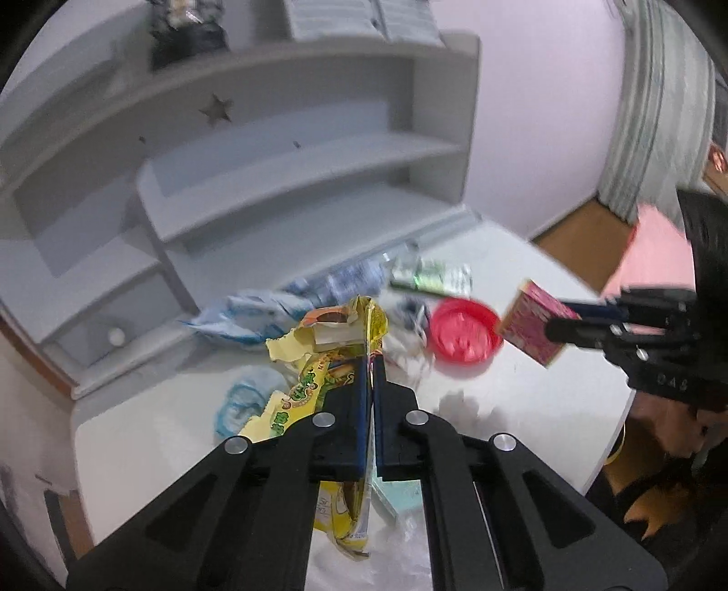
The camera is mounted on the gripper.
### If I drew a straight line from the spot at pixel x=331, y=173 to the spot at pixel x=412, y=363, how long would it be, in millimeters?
The spot at pixel x=412, y=363 lies at a distance from the spot at pixel x=331, y=173 of about 235 millimeters.

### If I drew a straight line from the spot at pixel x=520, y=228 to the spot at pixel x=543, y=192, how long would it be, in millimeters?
The spot at pixel x=543, y=192 lies at a distance from the spot at pixel x=520, y=228 of about 253 millimeters.

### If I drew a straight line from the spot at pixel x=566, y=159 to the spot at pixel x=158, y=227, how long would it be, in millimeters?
The spot at pixel x=158, y=227 lies at a distance from the spot at pixel x=566, y=159 of about 1738 millimeters.

